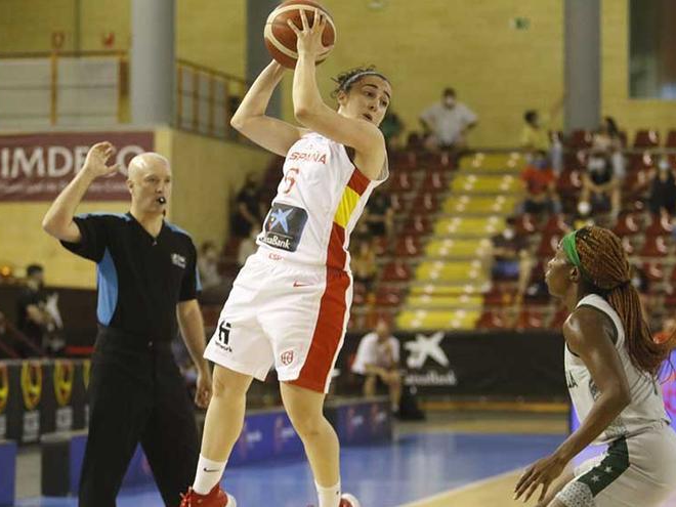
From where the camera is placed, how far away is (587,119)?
28.4 m

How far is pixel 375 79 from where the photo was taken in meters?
6.36

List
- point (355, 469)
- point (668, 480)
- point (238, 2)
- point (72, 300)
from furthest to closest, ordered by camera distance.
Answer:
point (238, 2)
point (72, 300)
point (355, 469)
point (668, 480)

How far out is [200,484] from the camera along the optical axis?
6370 mm

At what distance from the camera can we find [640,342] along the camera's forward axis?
5.09m

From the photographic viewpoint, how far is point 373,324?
2466 centimetres

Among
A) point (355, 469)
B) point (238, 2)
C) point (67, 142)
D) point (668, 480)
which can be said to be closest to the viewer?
point (668, 480)

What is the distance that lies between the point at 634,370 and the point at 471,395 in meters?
17.9

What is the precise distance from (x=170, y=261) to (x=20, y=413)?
28.2 ft

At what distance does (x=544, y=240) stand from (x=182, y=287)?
18672mm

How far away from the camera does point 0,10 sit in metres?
32.3

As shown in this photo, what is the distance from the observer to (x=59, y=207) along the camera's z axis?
21.1ft

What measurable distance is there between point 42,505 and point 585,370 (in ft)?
21.7

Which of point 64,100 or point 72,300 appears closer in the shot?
point 72,300

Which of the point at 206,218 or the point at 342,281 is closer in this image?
the point at 342,281

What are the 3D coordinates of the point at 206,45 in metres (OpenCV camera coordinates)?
(-2.73, -4.32, 32.24)

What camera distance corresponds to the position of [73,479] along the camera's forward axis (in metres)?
11.7

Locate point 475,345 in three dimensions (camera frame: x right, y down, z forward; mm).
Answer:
(2022, 1354, 22854)

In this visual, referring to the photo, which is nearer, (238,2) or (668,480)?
(668,480)

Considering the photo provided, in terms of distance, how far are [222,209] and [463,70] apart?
7.55 m

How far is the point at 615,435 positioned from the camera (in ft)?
16.7

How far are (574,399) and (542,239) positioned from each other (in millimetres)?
20501

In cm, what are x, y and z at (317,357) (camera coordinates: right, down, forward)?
(-8, 41, 614)
